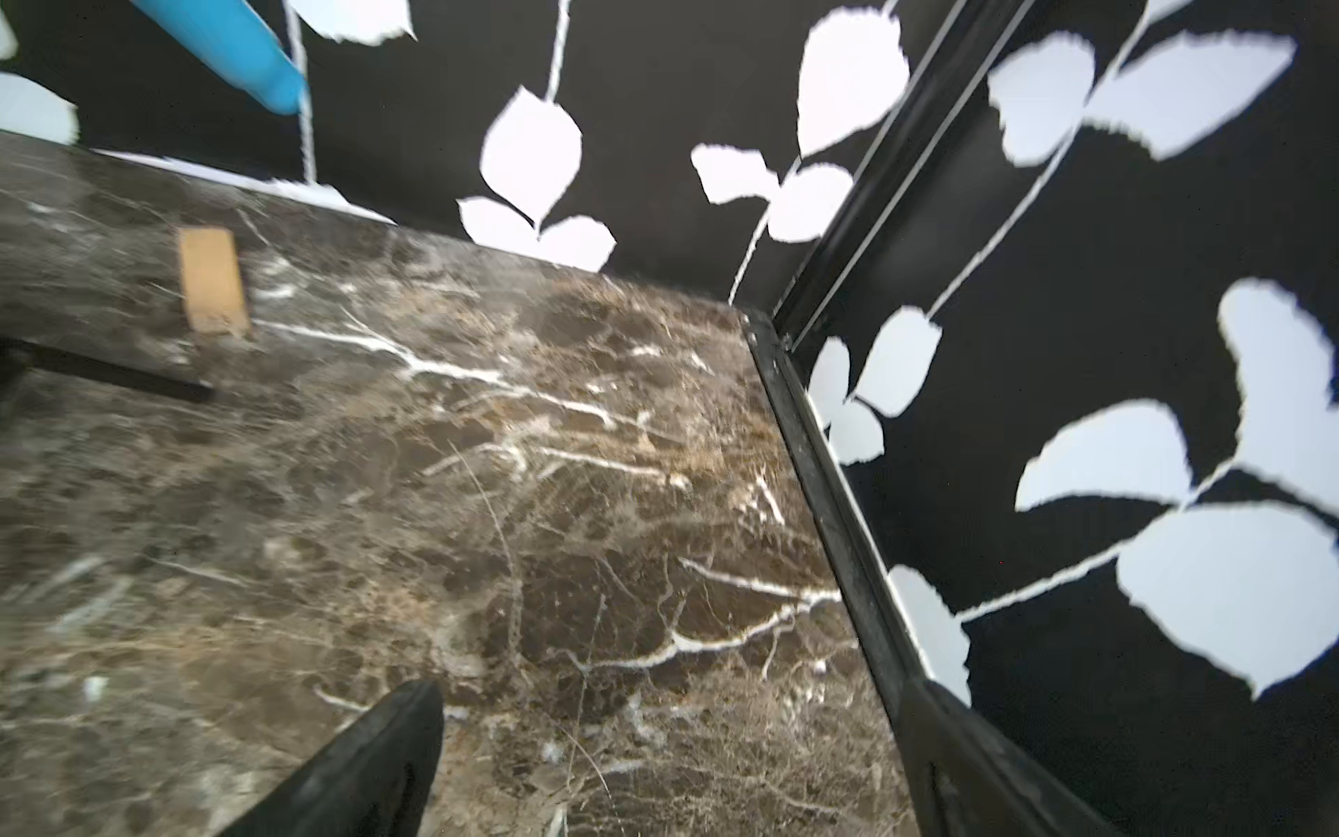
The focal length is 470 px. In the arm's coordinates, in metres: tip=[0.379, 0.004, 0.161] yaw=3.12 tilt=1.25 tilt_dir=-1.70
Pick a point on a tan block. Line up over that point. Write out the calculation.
Tan block: pixel (210, 280)
Going straight down, the gripper lands at: (551, 810)
Gap right in the image ~ -0.242 m
Gap up in the image ~ 0.217 m
Image right, in the arm's axes = (cos(yaw), sin(yaw)) = (cos(3.12), sin(3.12)) = (-1.000, 0.022)
Image up, in the arm's axes = (-sin(yaw), cos(yaw)) = (-0.022, -1.000)
Move = gap right * image right + gap up * image up = -0.242 * (-1.000, 0.022) + 0.217 * (-0.022, -1.000) = (0.237, -0.222) m
Goal = tip + move = (0.379, 0.004) + (0.237, -0.222) = (0.616, -0.218) m
Length of the move = sqrt(0.237**2 + (-0.222)**2) = 0.325 m
Lined up before the move (within 0.02 m)? 0.325 >= 0.02, so no
